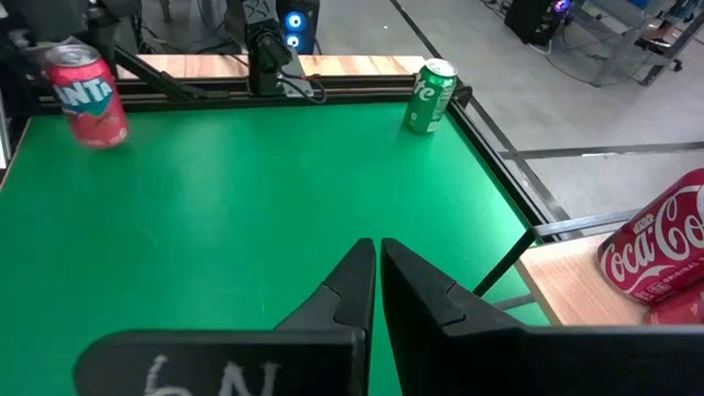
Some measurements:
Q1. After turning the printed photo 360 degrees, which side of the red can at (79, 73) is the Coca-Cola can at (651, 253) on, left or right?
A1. right

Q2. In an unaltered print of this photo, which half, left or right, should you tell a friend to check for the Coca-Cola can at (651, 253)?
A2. right

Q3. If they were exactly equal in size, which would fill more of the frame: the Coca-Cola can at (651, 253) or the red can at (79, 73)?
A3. the Coca-Cola can

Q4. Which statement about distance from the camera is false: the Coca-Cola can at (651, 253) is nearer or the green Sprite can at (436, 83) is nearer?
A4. the green Sprite can is nearer

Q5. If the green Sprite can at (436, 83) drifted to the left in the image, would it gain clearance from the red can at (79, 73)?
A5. no

